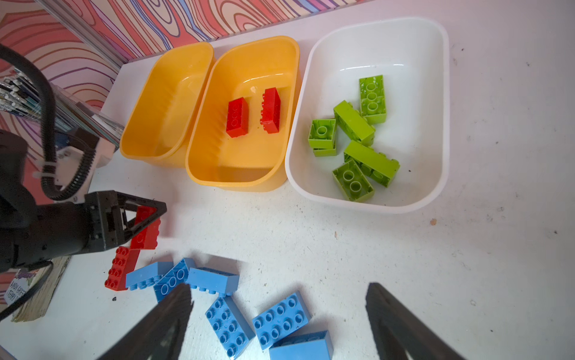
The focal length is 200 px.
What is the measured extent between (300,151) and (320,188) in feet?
0.19

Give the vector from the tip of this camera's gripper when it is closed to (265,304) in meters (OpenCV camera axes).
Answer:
(-0.013, 0.104, 0.170)

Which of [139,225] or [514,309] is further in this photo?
[139,225]

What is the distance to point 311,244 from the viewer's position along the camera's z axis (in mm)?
270

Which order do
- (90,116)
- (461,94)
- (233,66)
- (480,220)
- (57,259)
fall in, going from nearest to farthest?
(480,220)
(461,94)
(233,66)
(57,259)
(90,116)

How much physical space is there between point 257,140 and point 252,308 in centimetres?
23.9

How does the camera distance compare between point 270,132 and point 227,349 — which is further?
point 270,132

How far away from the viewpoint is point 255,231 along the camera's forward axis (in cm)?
30.2

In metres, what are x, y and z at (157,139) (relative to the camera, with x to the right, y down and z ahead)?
(-0.262, -0.081, 0.445)

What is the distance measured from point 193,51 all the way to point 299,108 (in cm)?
30.8

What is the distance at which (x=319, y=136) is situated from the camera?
0.876 ft

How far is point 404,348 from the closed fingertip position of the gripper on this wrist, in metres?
0.05

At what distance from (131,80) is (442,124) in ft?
2.44

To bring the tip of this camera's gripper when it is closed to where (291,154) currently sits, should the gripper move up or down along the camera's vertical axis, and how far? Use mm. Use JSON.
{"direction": "up", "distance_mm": 79}

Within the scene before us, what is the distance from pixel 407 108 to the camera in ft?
0.93

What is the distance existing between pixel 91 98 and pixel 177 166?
19.31 inches

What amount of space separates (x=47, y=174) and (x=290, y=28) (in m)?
0.46

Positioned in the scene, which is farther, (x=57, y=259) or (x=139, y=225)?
(x=57, y=259)

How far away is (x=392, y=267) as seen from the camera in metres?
0.23

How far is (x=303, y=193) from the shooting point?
0.748 ft

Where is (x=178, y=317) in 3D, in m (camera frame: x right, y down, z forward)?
(-0.039, 0.052, 0.080)

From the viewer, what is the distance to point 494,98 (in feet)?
0.83

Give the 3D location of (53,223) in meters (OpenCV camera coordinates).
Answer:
(-0.233, 0.044, 0.210)

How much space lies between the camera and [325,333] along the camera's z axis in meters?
0.22

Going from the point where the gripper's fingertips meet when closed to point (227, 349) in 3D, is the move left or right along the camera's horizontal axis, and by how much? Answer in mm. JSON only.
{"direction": "left", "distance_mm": 58}

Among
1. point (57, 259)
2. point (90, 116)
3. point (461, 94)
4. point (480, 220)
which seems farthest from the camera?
point (90, 116)

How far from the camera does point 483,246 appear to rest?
0.21m
